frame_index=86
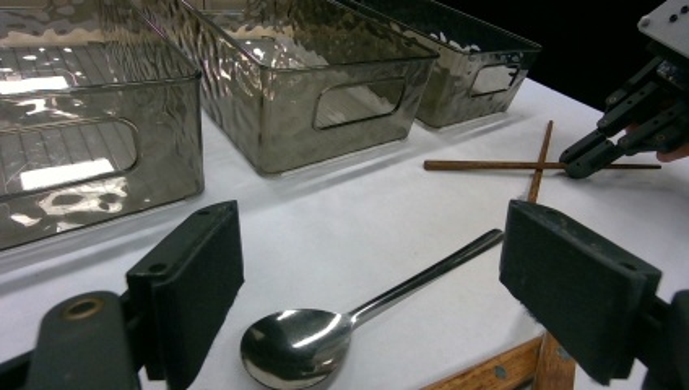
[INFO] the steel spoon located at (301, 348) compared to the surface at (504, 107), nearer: steel spoon located at (301, 348)
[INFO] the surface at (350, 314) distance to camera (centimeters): 17.3
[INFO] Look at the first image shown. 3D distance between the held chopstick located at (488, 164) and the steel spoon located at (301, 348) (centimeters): 23.2
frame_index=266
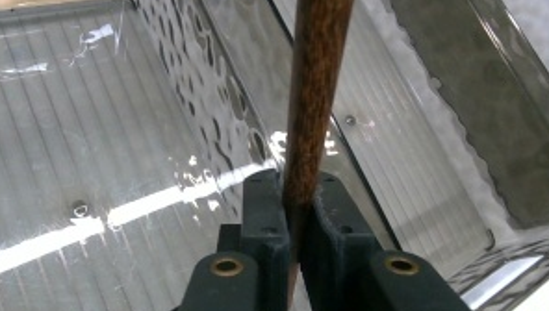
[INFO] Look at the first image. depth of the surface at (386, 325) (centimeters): 17.3
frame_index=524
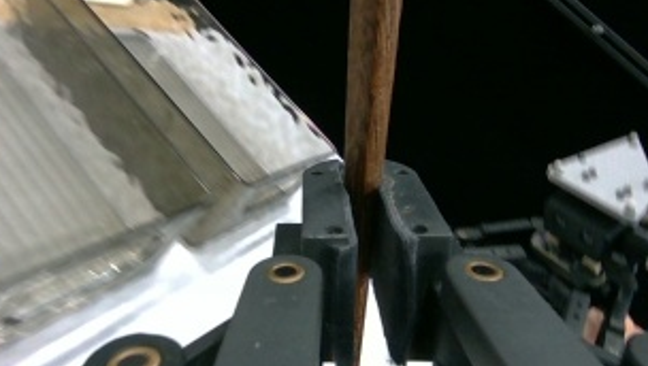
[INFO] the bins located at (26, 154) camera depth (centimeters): 30.8
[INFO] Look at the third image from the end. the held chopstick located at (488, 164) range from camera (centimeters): 30.2
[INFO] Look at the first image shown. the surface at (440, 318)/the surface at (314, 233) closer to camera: surface at (440, 318)
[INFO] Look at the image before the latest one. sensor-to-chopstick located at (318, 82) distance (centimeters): 7.0
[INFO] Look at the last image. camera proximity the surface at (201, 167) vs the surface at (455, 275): surface at (455, 275)
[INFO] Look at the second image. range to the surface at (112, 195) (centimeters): 21.3
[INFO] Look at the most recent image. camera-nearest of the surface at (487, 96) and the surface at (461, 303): surface at (461, 303)
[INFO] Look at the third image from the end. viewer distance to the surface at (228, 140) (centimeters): 26.6
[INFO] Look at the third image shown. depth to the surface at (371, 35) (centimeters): 8.0
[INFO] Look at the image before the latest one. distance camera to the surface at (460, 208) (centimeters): 30.7
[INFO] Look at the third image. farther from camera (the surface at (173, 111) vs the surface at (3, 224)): surface at (173, 111)
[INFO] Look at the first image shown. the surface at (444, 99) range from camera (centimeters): 32.4
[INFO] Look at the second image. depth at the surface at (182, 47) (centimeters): 22.0
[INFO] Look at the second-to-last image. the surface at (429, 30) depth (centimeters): 31.2
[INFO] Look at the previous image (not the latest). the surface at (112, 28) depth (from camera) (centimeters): 25.2
